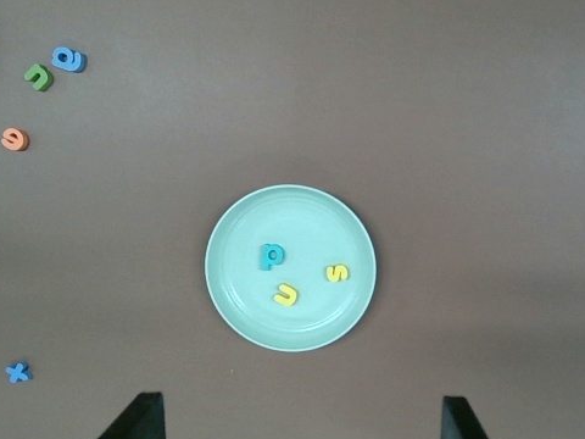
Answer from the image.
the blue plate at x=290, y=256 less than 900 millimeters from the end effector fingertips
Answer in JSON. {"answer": true}
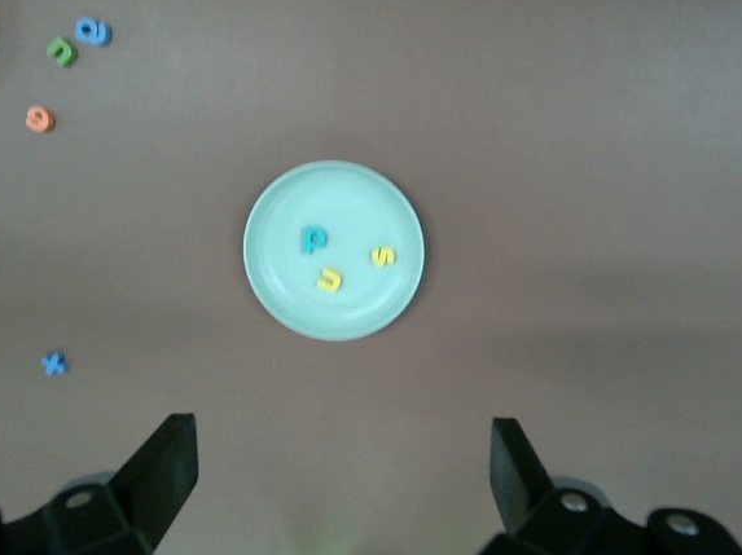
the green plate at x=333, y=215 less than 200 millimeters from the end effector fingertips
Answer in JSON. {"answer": false}
